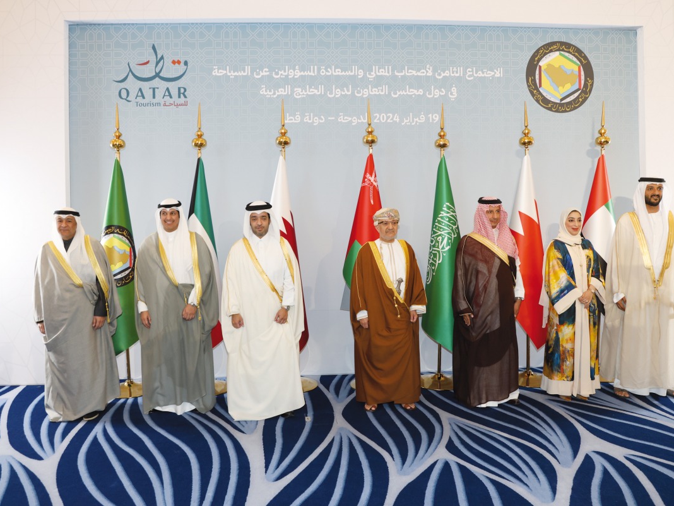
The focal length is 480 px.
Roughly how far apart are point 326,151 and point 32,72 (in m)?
2.62

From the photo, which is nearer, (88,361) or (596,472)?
(596,472)

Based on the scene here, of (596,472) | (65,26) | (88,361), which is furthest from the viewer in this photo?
(65,26)

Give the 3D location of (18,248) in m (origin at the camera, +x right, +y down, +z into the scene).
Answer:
(-2.75, -0.04, 4.11)

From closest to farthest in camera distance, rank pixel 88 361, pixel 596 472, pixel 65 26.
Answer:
pixel 596 472 < pixel 88 361 < pixel 65 26

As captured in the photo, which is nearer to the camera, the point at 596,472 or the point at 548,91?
the point at 596,472

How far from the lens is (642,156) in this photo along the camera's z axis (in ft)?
15.0

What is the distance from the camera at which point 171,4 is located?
4.17 m

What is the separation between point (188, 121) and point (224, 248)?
118 cm

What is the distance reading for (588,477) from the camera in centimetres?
260

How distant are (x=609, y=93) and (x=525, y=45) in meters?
0.92

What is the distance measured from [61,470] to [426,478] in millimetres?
2010

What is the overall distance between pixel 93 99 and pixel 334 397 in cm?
333

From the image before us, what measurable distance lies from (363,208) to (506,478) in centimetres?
225

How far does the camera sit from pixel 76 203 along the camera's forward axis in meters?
4.26

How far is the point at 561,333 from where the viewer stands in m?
3.66

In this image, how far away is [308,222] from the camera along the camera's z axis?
442cm

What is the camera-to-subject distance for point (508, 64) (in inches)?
178

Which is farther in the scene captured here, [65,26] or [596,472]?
[65,26]

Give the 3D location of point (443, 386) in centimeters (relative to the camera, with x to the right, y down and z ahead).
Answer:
(88, 111, 405)

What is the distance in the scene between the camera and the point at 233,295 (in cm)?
340

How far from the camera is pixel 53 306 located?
3258 millimetres

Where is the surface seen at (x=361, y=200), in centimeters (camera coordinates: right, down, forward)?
(20, -44, 407)
